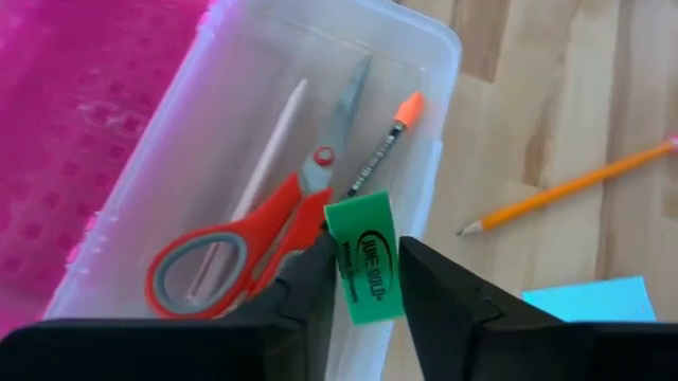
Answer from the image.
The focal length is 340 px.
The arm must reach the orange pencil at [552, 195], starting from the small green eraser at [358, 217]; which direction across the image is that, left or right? right
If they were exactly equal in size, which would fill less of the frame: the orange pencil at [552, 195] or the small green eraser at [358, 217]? the orange pencil
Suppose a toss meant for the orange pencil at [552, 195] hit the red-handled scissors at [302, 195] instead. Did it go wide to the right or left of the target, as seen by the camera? left
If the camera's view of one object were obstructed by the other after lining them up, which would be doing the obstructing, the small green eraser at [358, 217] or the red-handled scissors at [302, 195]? the small green eraser
